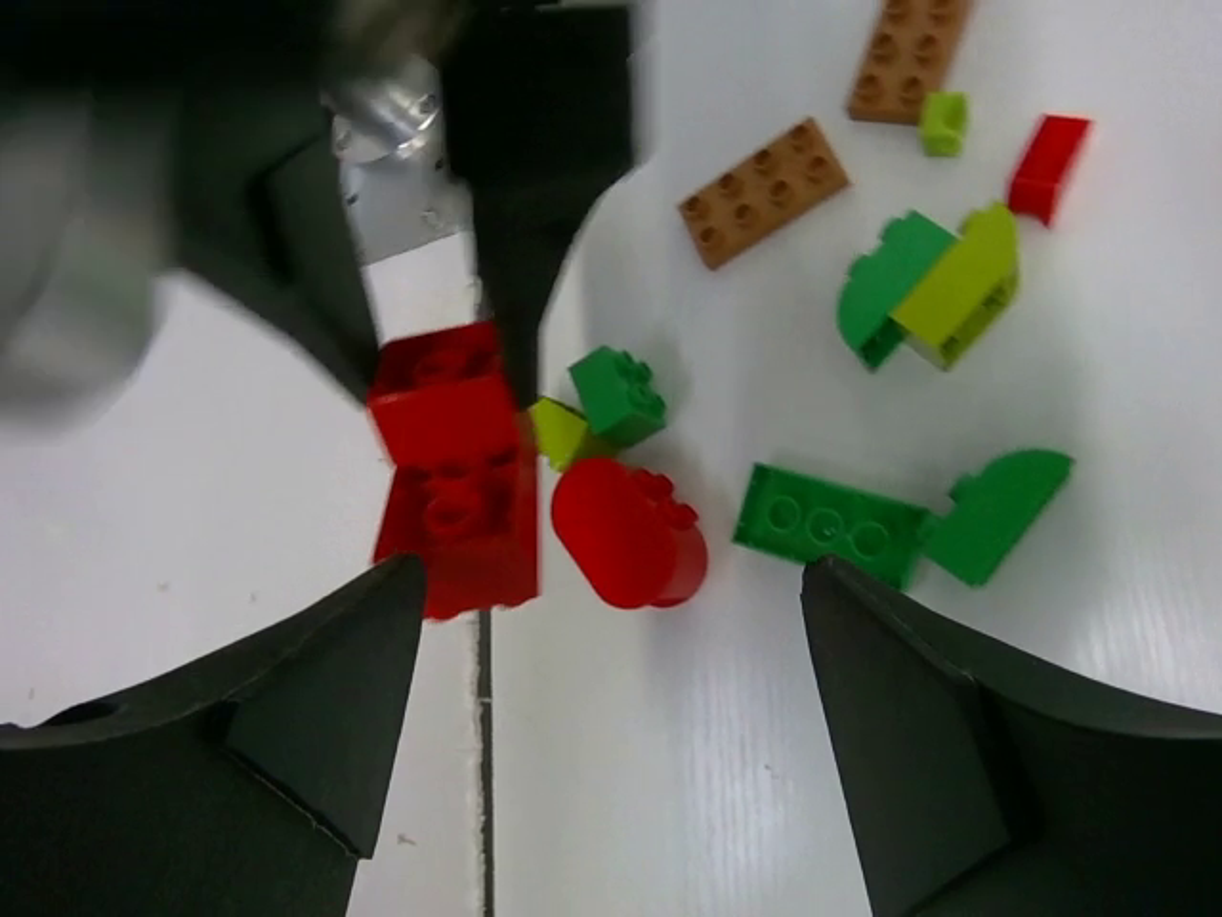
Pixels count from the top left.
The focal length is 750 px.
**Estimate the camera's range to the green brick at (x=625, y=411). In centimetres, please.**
I'd say 28.8 centimetres.

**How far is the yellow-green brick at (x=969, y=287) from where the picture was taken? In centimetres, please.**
I'd say 23.6 centimetres.

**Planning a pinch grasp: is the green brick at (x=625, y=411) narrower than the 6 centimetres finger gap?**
Yes.

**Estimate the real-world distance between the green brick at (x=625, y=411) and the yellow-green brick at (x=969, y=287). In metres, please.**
0.125 metres

